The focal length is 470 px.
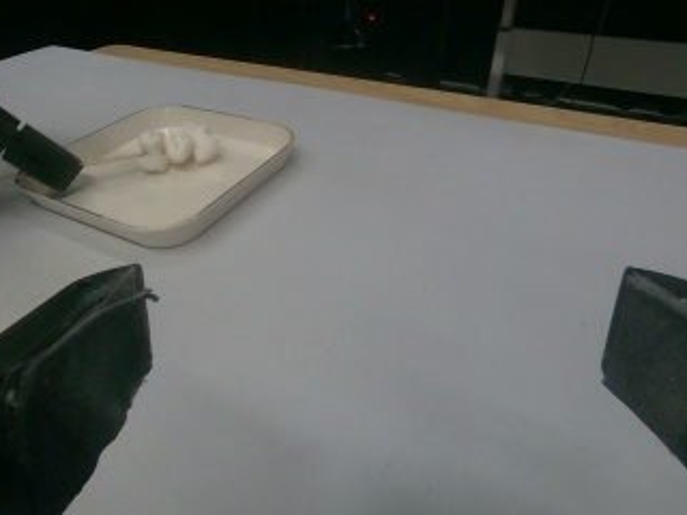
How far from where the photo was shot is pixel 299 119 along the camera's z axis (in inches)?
16.09

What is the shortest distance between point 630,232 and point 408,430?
187mm

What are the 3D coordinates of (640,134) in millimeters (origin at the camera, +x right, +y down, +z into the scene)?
(257, -107, 410)

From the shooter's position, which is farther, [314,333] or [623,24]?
[623,24]

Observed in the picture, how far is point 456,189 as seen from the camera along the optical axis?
31.3 centimetres

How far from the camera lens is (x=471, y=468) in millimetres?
167

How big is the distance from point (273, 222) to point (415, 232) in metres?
0.09

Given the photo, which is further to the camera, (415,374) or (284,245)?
(284,245)

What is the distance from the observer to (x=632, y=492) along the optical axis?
16.0 centimetres

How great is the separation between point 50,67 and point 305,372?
551mm

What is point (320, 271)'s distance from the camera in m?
0.25

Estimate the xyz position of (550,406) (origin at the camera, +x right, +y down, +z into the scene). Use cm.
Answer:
(8.1, 5.9, 18.6)

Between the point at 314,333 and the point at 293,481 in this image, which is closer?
the point at 293,481

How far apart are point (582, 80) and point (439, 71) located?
478 millimetres

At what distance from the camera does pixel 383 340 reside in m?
0.21

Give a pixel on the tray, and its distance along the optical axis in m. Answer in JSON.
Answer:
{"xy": [198, 222], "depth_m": 0.264}

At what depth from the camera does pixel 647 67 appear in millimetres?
1456

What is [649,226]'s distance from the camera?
0.28m
